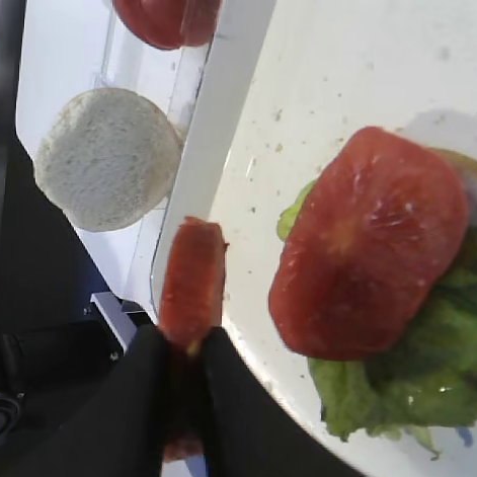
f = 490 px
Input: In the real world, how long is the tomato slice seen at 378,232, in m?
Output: 0.079
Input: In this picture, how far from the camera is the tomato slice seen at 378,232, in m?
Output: 0.155
